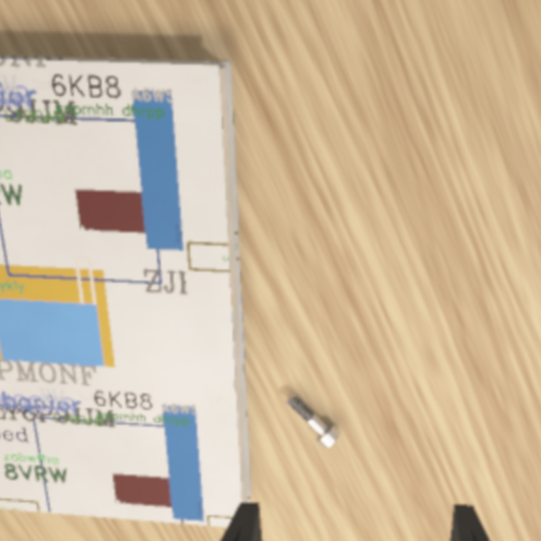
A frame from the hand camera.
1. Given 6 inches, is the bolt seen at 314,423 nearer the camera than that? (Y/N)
N
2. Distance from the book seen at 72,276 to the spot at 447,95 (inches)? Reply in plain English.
Straight line: 7.1 inches.
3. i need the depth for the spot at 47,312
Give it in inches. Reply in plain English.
The depth is 14.2 inches.
